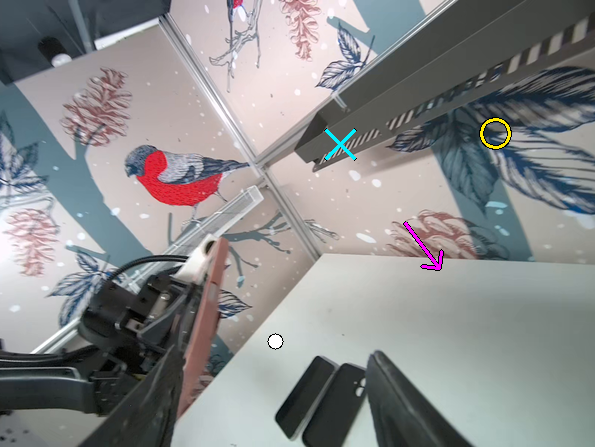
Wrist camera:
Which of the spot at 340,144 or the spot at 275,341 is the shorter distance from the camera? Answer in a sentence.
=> Comparing the spot at 340,144 with the spot at 275,341, the nearer to the camera is the spot at 340,144.
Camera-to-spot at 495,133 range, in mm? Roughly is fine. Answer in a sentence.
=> Relative to the camera, the spot at 495,133 sits at a depth of 431 mm.
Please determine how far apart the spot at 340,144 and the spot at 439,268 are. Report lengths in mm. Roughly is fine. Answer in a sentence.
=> The actual distance between the spot at 340,144 and the spot at 439,268 is close to 368 mm.
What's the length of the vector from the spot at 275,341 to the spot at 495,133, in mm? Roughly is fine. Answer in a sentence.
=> The estimated distance from the spot at 495,133 to the spot at 275,341 is 652 mm.
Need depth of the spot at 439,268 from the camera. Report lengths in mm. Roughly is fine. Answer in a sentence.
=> The camera depth at the spot at 439,268 is 596 mm.
